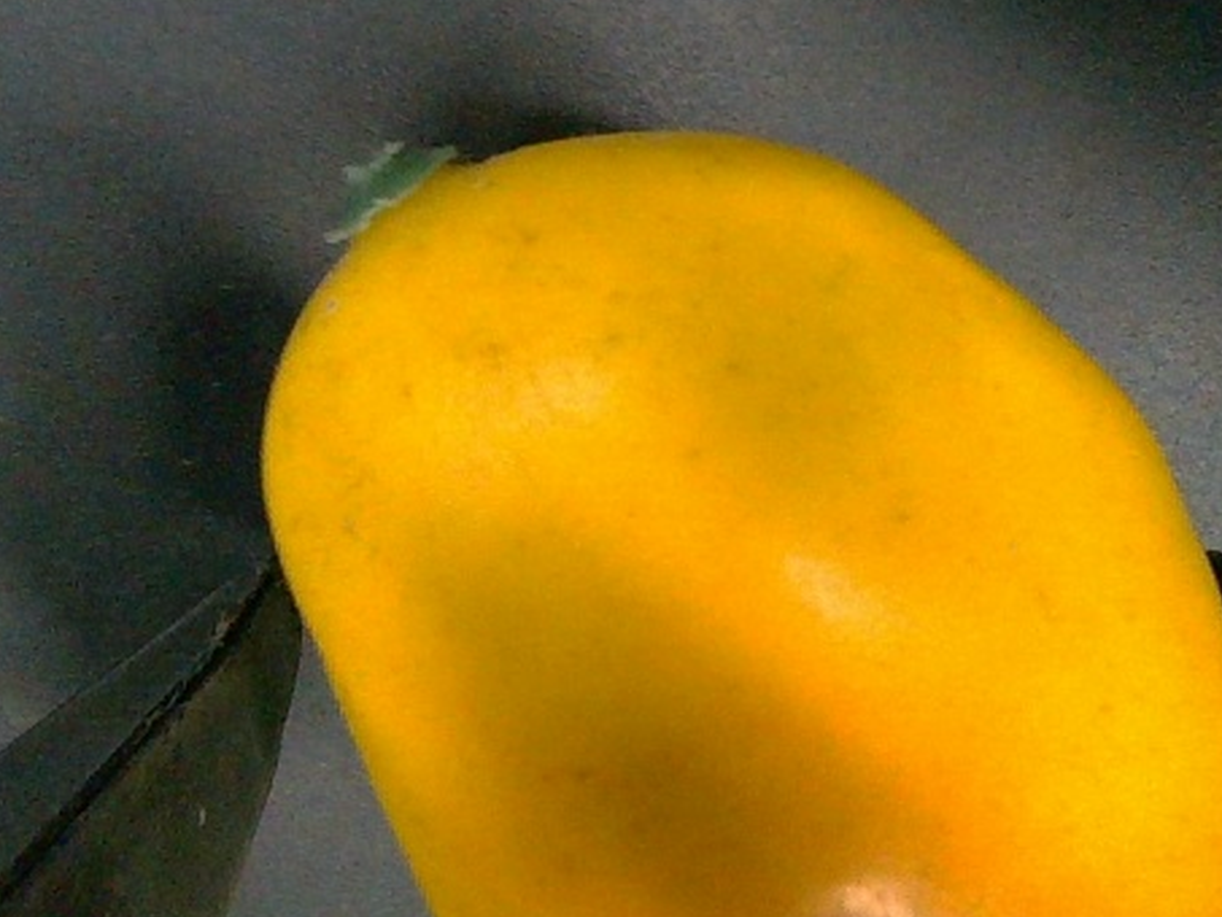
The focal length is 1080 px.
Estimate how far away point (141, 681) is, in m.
0.080
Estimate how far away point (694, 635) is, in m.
0.067
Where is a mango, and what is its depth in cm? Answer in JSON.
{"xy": [762, 570], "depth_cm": 6.7}
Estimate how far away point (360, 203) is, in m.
0.093
